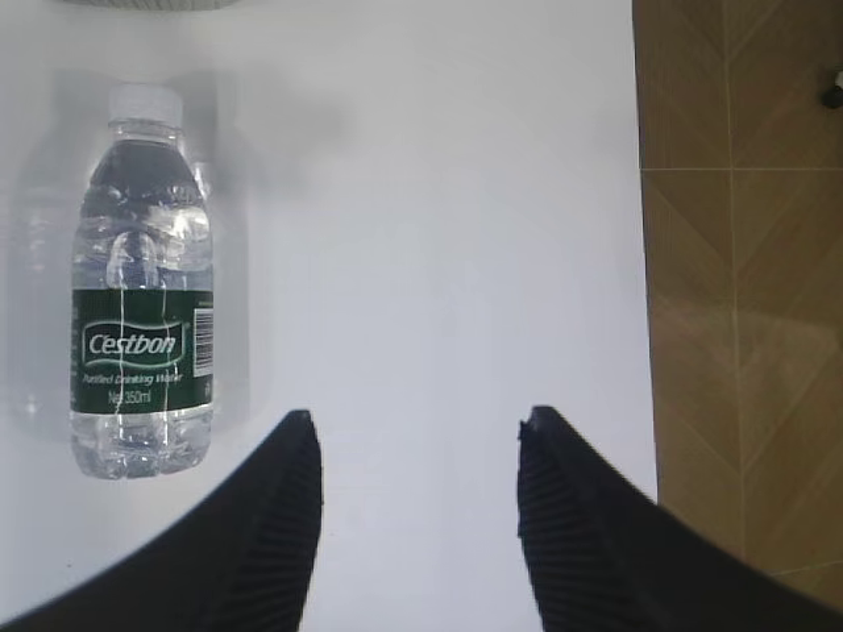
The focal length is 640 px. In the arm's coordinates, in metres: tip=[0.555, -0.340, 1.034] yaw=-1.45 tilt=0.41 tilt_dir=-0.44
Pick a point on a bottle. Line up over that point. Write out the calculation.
Bottle: at (141, 283)
Going straight down, the gripper lands at: (311, 301)
Offset right in the image ~ -0.077 m
Offset up in the image ~ 0.015 m
Image right, in the arm's axes = (cos(yaw), sin(yaw)) = (cos(-1.45), sin(-1.45)) = (0.121, -0.993)
Image up, in the arm's axes = (-sin(yaw), cos(yaw)) = (0.993, 0.121)
Move = offset right * image right + offset up * image up = -0.077 * (0.121, -0.993) + 0.015 * (0.993, 0.121) = (0.006, 0.078) m
New position = tip + move = (0.555, -0.340) + (0.006, 0.078) = (0.561, -0.262) m
Length of the move = sqrt(0.006**2 + 0.078**2) = 0.078 m
Lined up already (within 0.02 m)? 0.078 >= 0.02, so no
